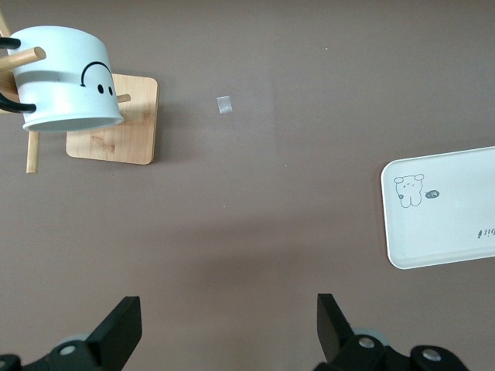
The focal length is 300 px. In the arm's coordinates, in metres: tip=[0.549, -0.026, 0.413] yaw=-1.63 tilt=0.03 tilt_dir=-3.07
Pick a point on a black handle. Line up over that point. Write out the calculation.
Black handle: pixel (25, 107)
Where the gripper would land: (243, 195)
Offset right in the picture ≈ -0.185 m
Offset up in the picture ≈ 0.125 m
Picture right, in the arm's axes = (cos(yaw), sin(yaw)) = (cos(-1.63), sin(-1.63)) = (-0.059, -0.998)
Picture up, in the arm's axes = (-sin(yaw), cos(yaw)) = (0.998, -0.059)
Move = offset right · picture right + offset up · picture up = -0.185 · (-0.059, -0.998) + 0.125 · (0.998, -0.059) = (0.136, 0.177) m
Target = tip + move = (0.549, -0.026) + (0.136, 0.177) = (0.685, 0.151) m
Distance to move = √(0.136² + 0.177²) = 0.223 m
Already lined up (within 0.02 m)? 0.223 ≥ 0.02, so no
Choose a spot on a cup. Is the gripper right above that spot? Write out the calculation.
Cup: pixel (66, 89)
Where the gripper would land: (243, 195)
Offset right in the picture ≈ -0.157 m
Offset up in the picture ≈ 0.144 m
Picture right, in the arm's axes = (cos(yaw), sin(yaw)) = (cos(-1.63), sin(-1.63)) = (-0.059, -0.998)
Picture up, in the arm's axes = (-sin(yaw), cos(yaw)) = (0.998, -0.059)
Move = offset right · picture right + offset up · picture up = -0.157 · (-0.059, -0.998) + 0.144 · (0.998, -0.059) = (0.153, 0.148) m
Target = tip + move = (0.549, -0.026) + (0.153, 0.148) = (0.702, 0.122) m
Distance to move = √(0.153² + 0.148²) = 0.213 m
Lined up (within 0.02 m)? 0.213 ≥ 0.02, so no
